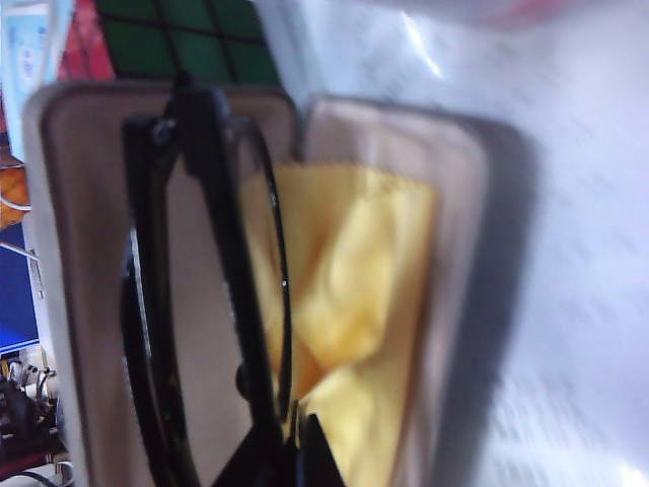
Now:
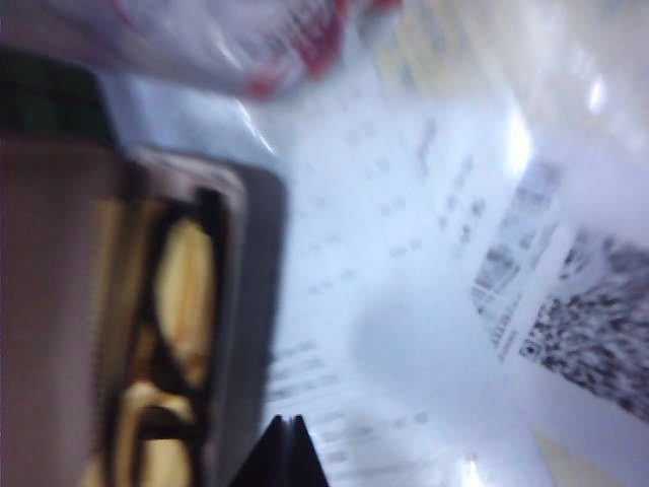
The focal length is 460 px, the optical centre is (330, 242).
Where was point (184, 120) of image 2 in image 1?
[375, 55]
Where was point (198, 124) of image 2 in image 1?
[397, 60]
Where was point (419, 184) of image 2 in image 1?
out of view
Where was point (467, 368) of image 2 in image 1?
out of view
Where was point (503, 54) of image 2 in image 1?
out of view
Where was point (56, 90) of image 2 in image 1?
[214, 27]
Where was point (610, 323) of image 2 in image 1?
out of view
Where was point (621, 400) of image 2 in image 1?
out of view
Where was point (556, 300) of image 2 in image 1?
out of view
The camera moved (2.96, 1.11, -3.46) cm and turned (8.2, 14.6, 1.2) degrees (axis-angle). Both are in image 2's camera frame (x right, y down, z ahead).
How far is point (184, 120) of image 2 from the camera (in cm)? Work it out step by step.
Match in image 1: (375, 55)
Lens distortion: small
Corrected for the turn = (375, 55) rotated by (-8.2, -14.6, -1.2) degrees = (254, 127)
Shift in x = 254 - 184 = 70 px
Pixels from centre = 254 - 330 = -76 px
Depth = (focal length × move right - pixels from centre × move ahead) / shift = (460 × 2.96 - (-76) × (-3.46)) / 70 = (1361.6 - 262.96) / 70 = 1098.64 / 70 = 15.7 cm
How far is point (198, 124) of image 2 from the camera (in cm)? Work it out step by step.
Match in image 1: (397, 60)
Lens distortion: small
Corrected for the turn = (397, 60) rotated by (-8.2, -14.6, -1.2) degrees = (276, 133)
Shift in x = 276 - 198 = 78 px
Pixels from centre = 276 - 330 = -54 px
Depth = (focal length × move right - pixels from centre × move ahead) / shift = (460 × 2.96 - (-54) × (-3.46)) / 78 = (1361.6 - 186.84) / 78 = 1174.76 / 78 = 15.1 cm
